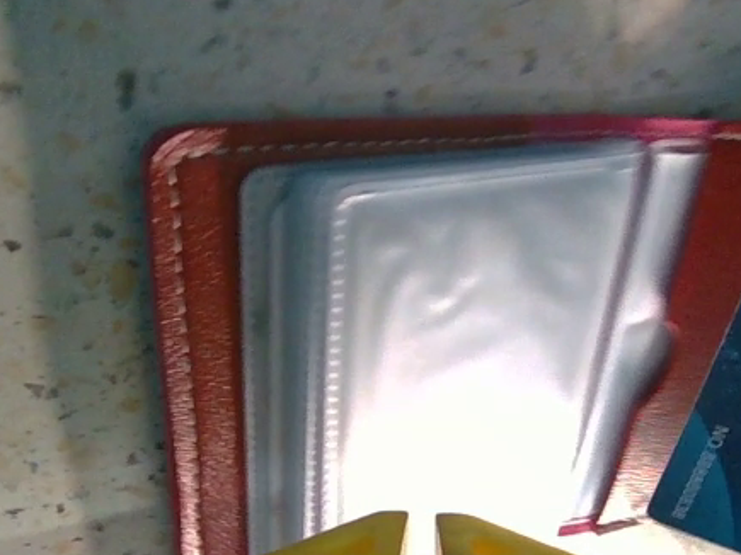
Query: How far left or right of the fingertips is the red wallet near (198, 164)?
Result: 1.1 inches to the left
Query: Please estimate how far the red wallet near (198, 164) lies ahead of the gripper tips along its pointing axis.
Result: roughly 0.4 inches
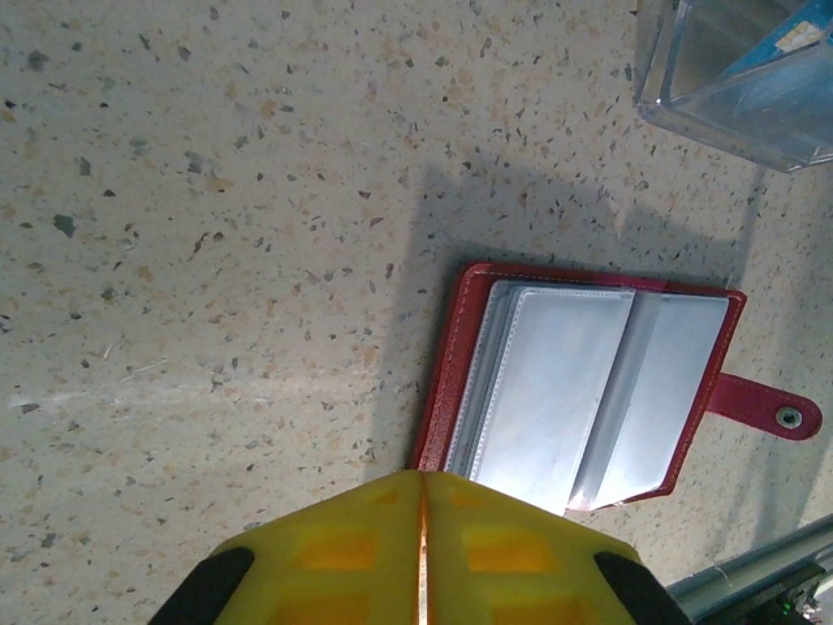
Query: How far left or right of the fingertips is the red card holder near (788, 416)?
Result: 6.7 inches to the right
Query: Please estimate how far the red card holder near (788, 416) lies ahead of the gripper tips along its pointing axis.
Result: roughly 4.8 inches
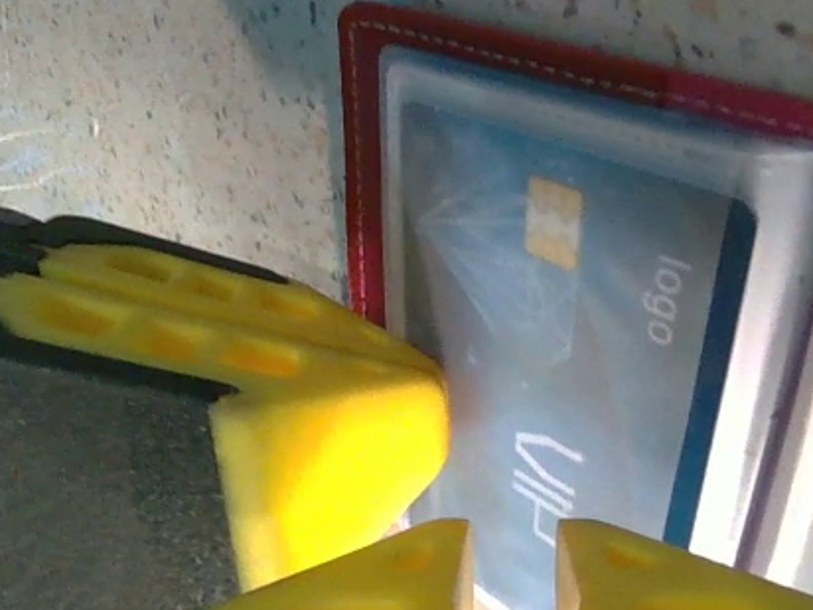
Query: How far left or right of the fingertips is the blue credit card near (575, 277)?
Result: 0.3 inches to the right
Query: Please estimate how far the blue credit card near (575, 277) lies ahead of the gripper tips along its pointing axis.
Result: roughly 0.8 inches
